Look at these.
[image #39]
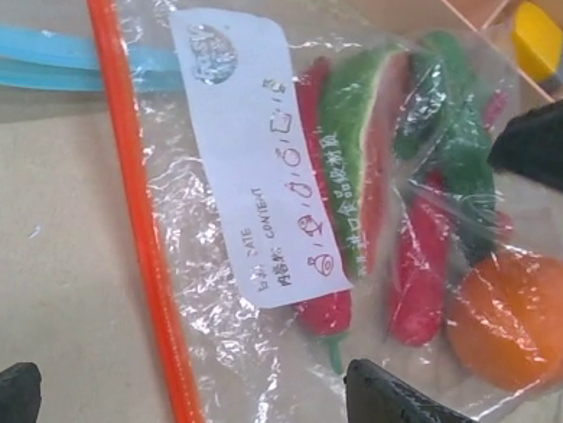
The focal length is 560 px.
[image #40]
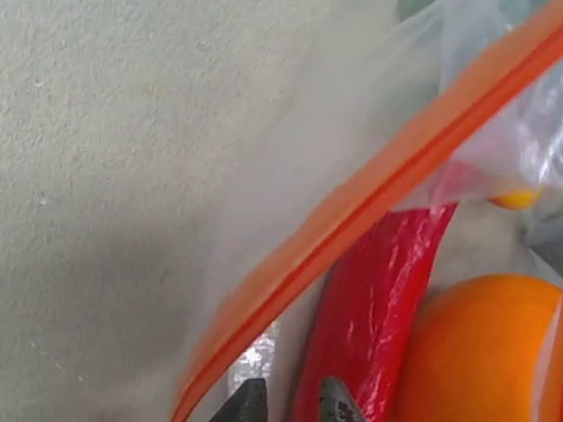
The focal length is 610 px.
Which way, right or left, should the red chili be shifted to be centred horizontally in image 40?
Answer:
left
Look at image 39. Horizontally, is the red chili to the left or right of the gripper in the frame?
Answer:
right
